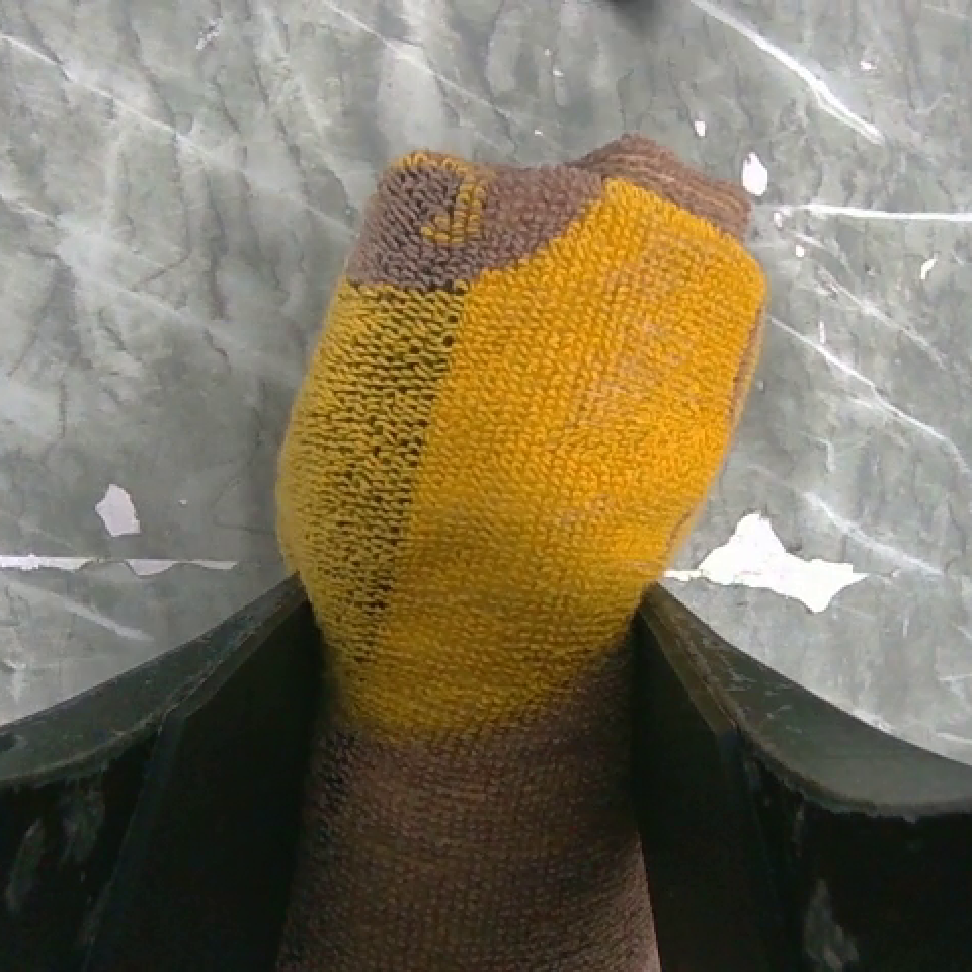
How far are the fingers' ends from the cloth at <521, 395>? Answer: 5 cm.
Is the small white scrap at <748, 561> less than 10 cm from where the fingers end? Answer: Yep.
